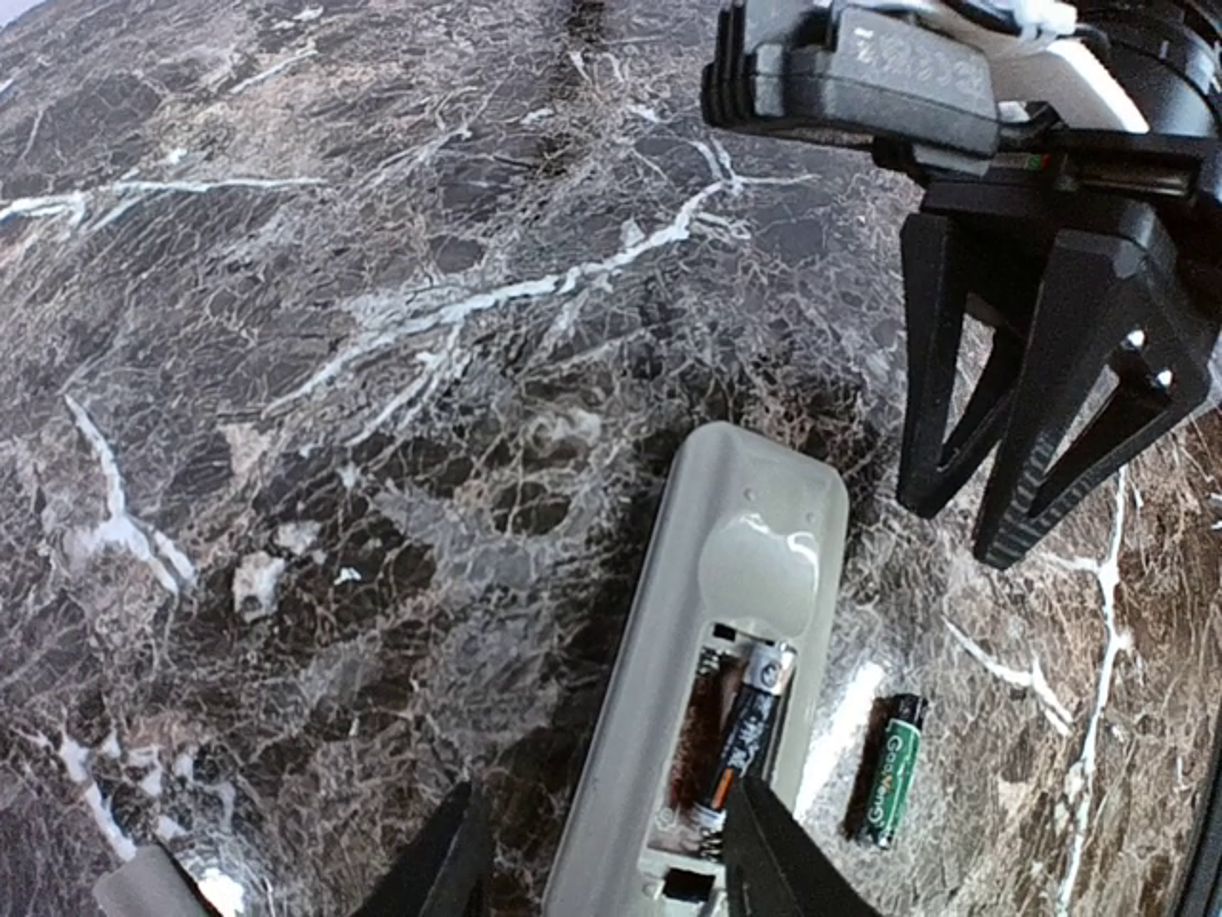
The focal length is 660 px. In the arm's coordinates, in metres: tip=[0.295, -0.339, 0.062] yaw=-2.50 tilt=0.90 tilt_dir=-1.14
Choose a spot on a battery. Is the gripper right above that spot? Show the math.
Battery: pixel (902, 744)
Going straight down, the gripper lands at: (564, 796)
Error right in the picture ≈ 0.091 m
Error up in the picture ≈ 0.006 m
Picture right, in the arm's axes = (cos(yaw), sin(yaw)) = (cos(-2.50), sin(-2.50)) = (-0.801, -0.598)
Picture up, in the arm's axes = (-sin(yaw), cos(yaw)) = (0.598, -0.801)
Move = error right × picture right + error up × picture up = 0.091 × (-0.801, -0.598) + 0.006 × (0.598, -0.801) = (-0.069, -0.059) m
New position = tip + move = (0.295, -0.339) + (-0.069, -0.059) = (0.226, -0.398) m
Length of the move = √((-0.069)² + (-0.059)²) = 0.091 m
Lined up (within 0.02 m)? 0.091 ≥ 0.02, so no
